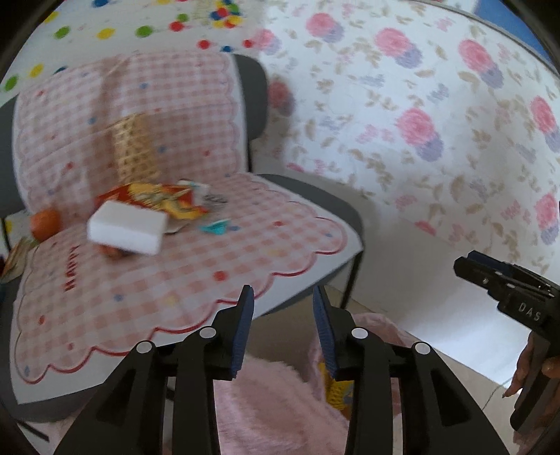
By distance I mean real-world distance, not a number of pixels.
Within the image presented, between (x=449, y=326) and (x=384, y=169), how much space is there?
2.023ft

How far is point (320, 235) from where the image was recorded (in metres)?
0.336

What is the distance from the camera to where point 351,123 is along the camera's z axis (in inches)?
22.03

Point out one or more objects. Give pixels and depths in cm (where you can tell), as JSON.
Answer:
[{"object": "white block", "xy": [127, 227], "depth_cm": 20.8}, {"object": "teal scrap", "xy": [215, 227], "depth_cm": 31.6}, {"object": "orange fruit", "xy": [45, 224]}, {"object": "woven basket", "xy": [134, 147], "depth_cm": 29.2}, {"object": "white label packet", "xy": [206, 196], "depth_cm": 37.1}, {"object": "red-yellow snack wrapper", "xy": [164, 201], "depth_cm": 29.7}]

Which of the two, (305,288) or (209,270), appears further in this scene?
(305,288)

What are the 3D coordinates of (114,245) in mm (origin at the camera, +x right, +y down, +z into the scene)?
(-203, 9, 205)

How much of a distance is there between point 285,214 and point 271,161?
0.514m

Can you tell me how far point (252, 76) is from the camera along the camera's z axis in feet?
1.475

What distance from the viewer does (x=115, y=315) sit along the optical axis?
16.3 cm

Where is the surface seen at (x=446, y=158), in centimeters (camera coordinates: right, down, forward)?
(43.7, -21.4, 42.1)

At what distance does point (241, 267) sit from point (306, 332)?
532 millimetres

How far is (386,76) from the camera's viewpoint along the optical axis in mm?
422

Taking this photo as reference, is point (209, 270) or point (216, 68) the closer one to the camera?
point (209, 270)

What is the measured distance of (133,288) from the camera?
0.634 ft

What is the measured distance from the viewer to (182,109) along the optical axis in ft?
1.242

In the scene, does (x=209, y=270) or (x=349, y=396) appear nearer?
(x=209, y=270)

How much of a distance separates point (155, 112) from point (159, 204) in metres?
0.231

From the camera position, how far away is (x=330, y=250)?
1.028 feet
